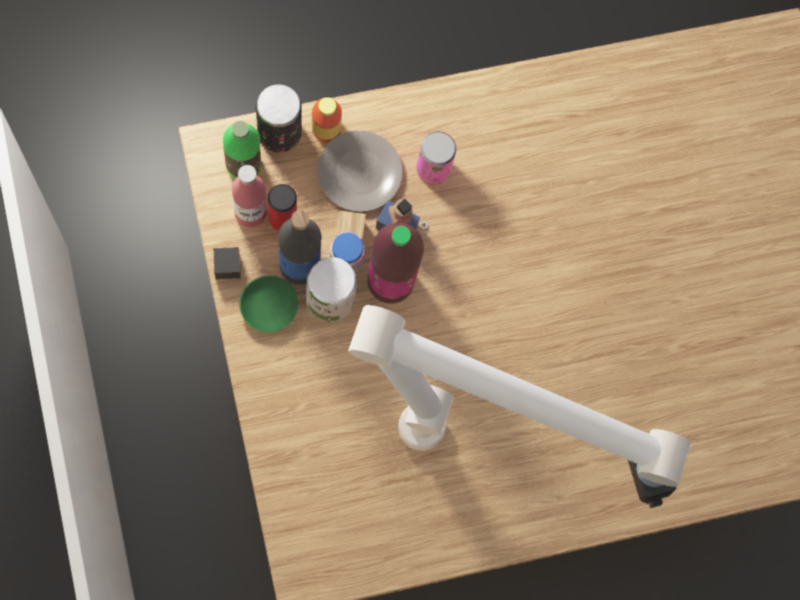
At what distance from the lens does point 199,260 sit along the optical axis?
3.785 meters

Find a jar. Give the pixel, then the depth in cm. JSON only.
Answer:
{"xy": [279, 118], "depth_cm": 302.1}

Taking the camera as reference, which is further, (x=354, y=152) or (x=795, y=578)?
(x=795, y=578)

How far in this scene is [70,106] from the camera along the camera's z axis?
3853 millimetres

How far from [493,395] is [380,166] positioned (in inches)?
31.08

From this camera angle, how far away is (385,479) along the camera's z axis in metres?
3.030

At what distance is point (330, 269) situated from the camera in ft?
9.727

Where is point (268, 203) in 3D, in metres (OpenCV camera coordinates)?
(-0.235, -0.173, 3.006)

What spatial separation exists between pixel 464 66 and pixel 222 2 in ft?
1.925

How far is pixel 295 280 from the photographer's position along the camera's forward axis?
10.101 ft

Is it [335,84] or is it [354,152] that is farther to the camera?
[335,84]

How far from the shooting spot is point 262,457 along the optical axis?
9.926 ft

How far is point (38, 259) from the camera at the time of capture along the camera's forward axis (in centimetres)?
302.8

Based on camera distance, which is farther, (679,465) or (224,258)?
(224,258)

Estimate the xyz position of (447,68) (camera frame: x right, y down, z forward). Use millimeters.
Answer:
(111, -542, 3932)

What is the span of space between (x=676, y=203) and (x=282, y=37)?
1169 millimetres

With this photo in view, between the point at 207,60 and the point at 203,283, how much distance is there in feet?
1.753

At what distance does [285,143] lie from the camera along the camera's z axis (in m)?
3.113

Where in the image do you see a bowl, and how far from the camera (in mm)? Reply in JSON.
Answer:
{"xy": [268, 303], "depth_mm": 3089}
